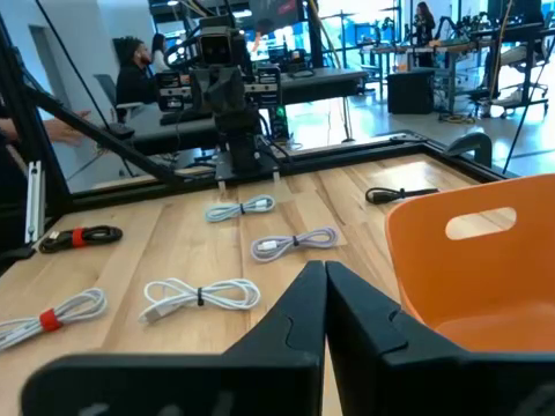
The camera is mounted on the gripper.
[request] Along the approach direction, how far is the orange bin located at column 547, row 284 past the fingertips (centimetres)?
[reply] 18.2
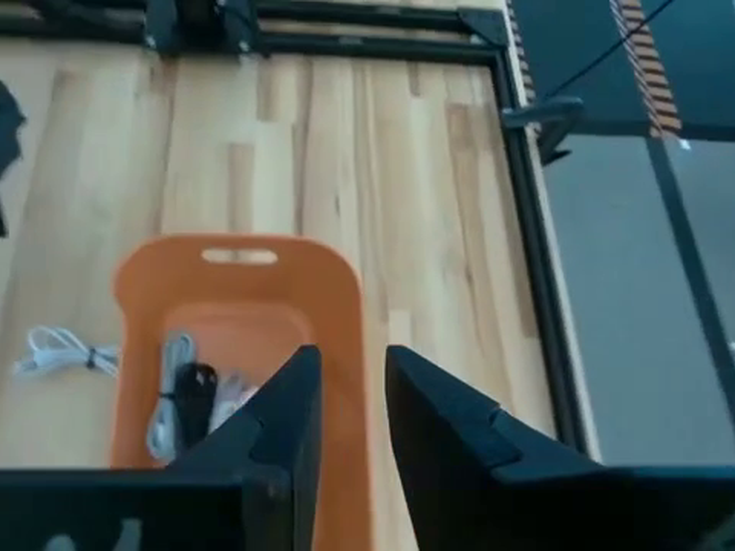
[request] Along the approach direction, how far is the orange bin located at column 256, row 291 past the fingertips (centimetres)?
[reply] 33.3
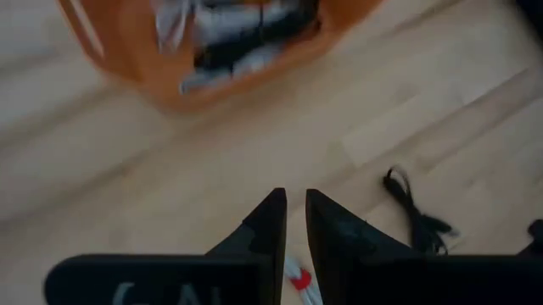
[request] Along the approach direction, how far is the orange bin located at column 112, row 24 past the fingertips (centimetres)?
[reply] 22.1
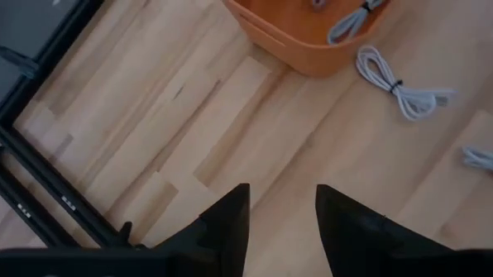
[request] Along the approach direction, how far is the orange bin located at column 294, row 44 past the fingertips (centimetres)?
[reply] 17.1
